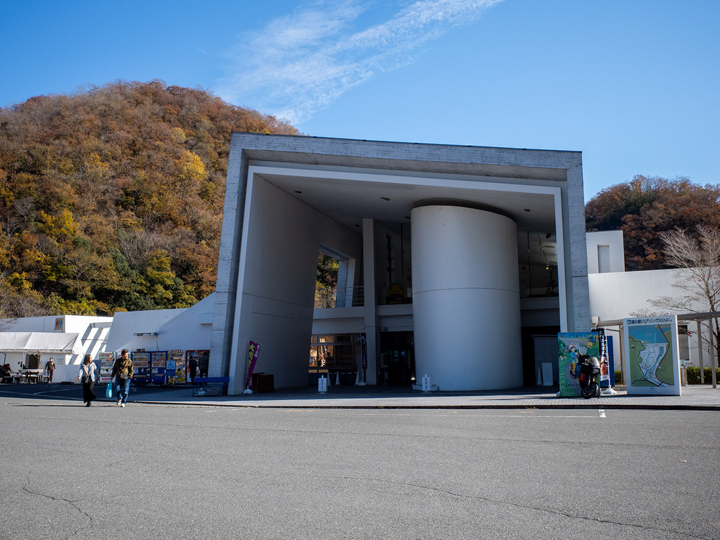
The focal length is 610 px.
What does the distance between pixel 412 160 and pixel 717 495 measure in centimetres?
1606

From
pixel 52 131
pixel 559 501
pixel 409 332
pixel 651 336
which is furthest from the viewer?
pixel 52 131

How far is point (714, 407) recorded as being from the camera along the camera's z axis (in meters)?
12.1

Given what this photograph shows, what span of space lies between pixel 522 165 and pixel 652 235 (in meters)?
29.9

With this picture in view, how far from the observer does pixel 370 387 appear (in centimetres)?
2547

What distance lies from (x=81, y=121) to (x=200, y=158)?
12.5 metres

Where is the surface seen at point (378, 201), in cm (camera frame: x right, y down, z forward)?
(73, -276, 2459)

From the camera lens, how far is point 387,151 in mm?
20170

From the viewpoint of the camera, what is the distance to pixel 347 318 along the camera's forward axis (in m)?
29.4

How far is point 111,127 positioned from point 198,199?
45.2ft

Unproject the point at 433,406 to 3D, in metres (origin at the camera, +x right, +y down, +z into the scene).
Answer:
(1.73, 3.22, 14.40)

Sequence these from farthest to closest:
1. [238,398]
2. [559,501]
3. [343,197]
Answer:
[343,197] > [238,398] > [559,501]

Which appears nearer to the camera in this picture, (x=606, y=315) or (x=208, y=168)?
(x=606, y=315)

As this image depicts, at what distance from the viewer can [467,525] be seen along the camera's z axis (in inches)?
166

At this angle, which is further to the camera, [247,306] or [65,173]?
[65,173]

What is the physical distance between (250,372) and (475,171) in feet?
34.2

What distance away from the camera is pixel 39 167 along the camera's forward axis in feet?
186

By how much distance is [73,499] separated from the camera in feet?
16.5

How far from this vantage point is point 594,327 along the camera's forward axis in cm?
2244

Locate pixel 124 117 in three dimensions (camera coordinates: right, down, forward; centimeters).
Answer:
(-2604, -1682, 6674)

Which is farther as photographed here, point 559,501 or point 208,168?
point 208,168

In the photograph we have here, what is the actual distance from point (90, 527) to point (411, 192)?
18720 mm

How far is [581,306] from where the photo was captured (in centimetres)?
1844
